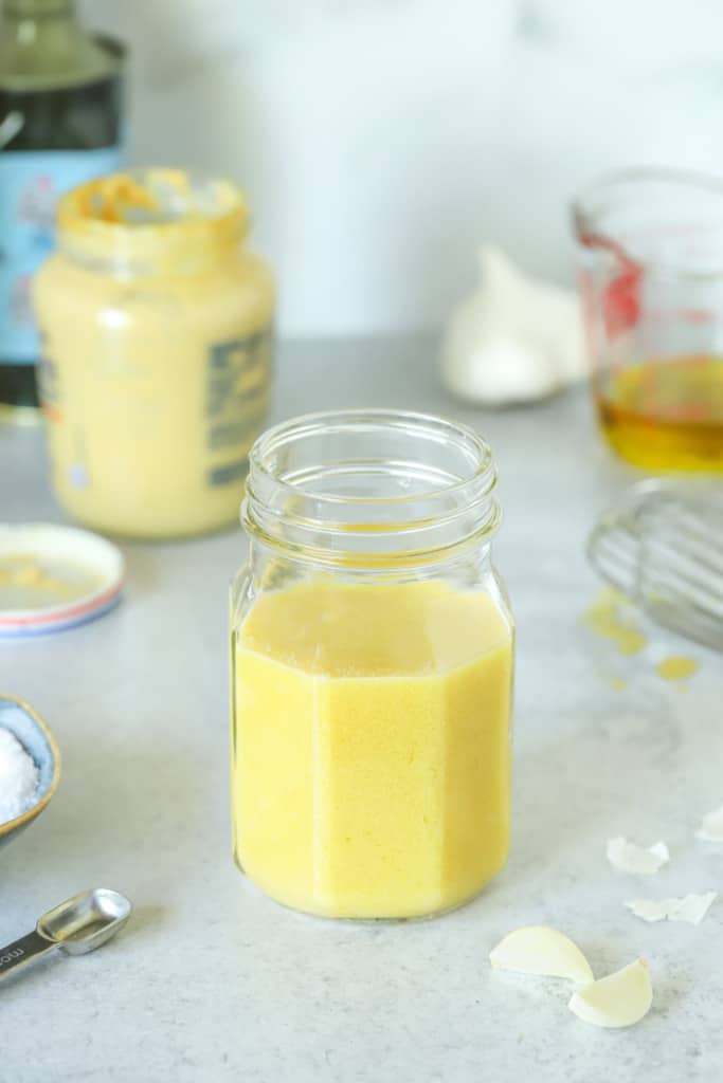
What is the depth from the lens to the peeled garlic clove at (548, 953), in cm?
71.7
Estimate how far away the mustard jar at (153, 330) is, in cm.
94.7
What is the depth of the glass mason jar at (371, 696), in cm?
72.3
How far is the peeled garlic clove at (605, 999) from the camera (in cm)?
70.1
